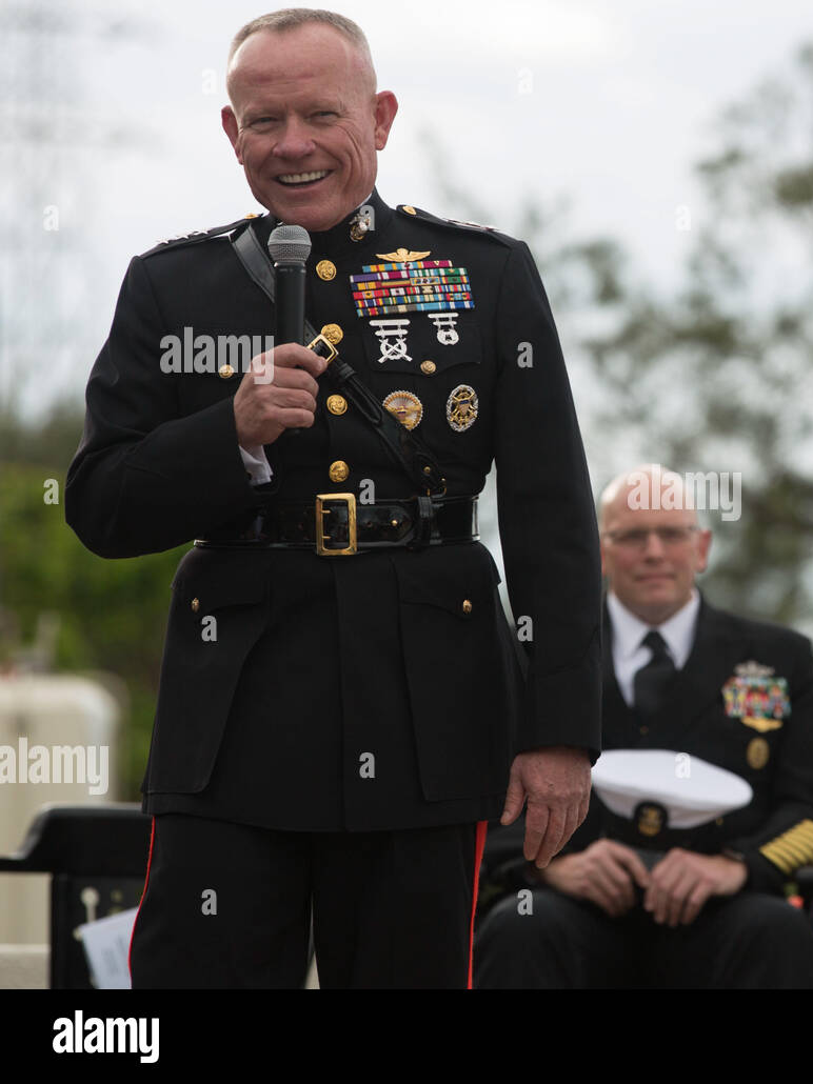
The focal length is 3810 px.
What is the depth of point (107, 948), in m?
8.062
